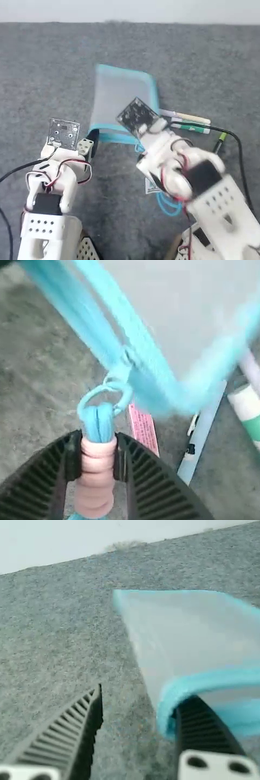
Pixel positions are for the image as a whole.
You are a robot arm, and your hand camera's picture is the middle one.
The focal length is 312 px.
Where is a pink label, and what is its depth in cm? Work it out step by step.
Pixel: (143, 428)
Edges: (132, 431), (154, 428)
Size in pixels = √((154 - 132)² + (431 - 428)²) = 22 px
True size ≈ 1.7 cm
Distance from the camera = focal length · true size / size in pixels = 312 · 1.7 / 22 = 24.1 cm
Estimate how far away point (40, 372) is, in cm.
23.0
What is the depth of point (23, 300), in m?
0.232
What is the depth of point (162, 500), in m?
0.095
